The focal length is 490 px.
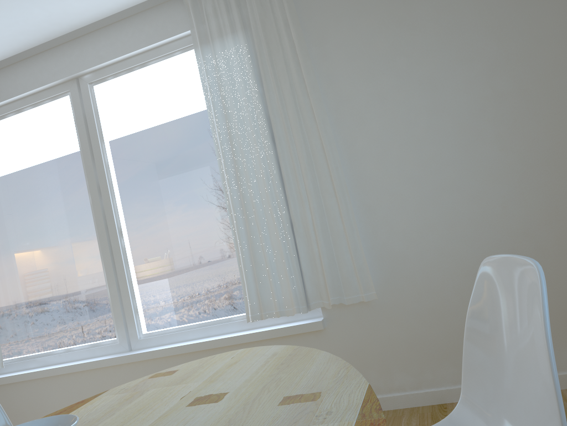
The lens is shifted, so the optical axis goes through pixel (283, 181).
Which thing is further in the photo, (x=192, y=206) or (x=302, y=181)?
(x=192, y=206)

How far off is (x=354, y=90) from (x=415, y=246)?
939 millimetres

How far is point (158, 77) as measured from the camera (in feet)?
10.8

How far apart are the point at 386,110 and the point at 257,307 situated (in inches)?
52.9

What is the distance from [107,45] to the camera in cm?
331

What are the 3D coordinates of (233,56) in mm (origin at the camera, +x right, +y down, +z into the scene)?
(-303, -754, 2958)

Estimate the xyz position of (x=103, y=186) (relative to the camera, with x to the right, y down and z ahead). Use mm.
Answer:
(-1232, 28, 3361)

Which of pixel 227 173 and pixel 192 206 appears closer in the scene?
pixel 227 173

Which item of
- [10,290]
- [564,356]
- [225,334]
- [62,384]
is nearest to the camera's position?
[564,356]

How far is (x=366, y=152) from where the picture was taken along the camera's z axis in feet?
9.12

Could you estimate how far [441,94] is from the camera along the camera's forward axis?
2.67m

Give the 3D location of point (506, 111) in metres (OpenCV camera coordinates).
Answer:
(1.17, -0.37, 2.57)

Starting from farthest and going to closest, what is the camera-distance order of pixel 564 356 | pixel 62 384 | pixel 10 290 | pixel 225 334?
pixel 10 290 → pixel 62 384 → pixel 225 334 → pixel 564 356

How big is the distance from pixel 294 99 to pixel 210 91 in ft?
1.77

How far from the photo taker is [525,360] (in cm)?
114

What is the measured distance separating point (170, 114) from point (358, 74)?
4.18ft

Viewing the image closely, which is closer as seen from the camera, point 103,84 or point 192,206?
point 192,206

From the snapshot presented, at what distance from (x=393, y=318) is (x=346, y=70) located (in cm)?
142

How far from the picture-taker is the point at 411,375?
2.67 metres

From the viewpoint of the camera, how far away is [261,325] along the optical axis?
3.00m

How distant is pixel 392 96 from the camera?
9.00ft

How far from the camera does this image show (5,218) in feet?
12.0

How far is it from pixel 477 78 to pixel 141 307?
2515mm
